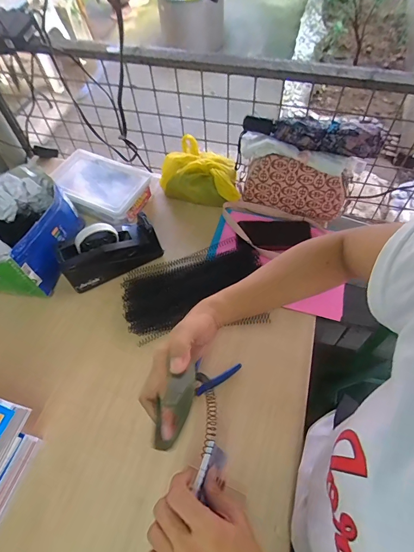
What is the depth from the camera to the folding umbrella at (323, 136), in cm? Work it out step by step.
Edge pixels: (242, 133), (385, 137)
Actual size across the view ≈ 28.2 cm
Apparent size = sqrt((385 - 242)^2 + (137 - 133)^2) = 143 px
Focal length ≈ 330 px
Distance = focal length * actual size / apparent size = 330 * 28.2 / 143 = 65.1 cm
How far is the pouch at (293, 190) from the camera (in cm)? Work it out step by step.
Edge pixels: (247, 173), (344, 203)
Actual size across the view ≈ 22.1 cm
Apparent size = sqrt((344 - 247)^2 + (203 - 173)^2) = 102 px
Distance = focal length * actual size / apparent size = 330 * 22.1 / 102 = 71.5 cm
